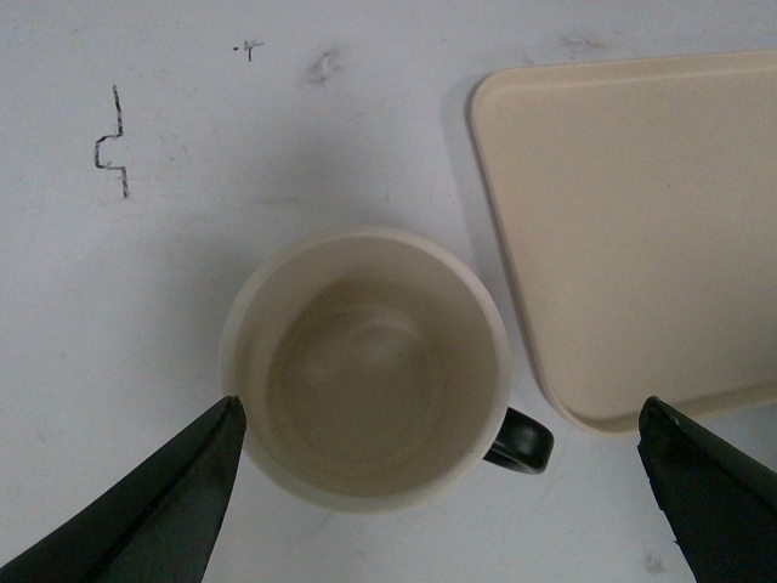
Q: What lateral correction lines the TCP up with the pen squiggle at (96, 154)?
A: 16.4 cm to the left.
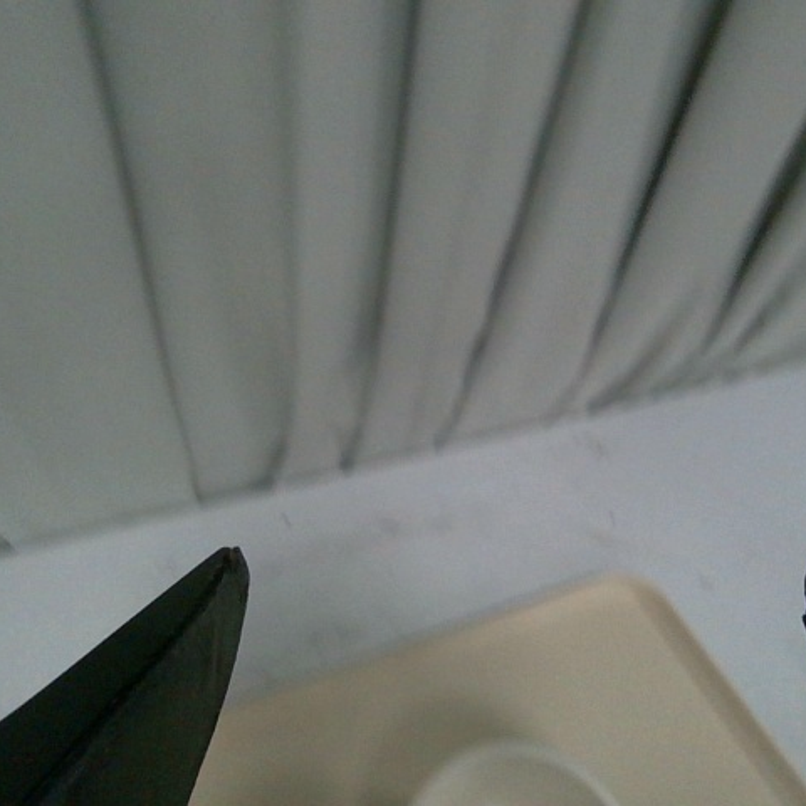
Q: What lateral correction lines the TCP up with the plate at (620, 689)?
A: 8.9 cm to the right.
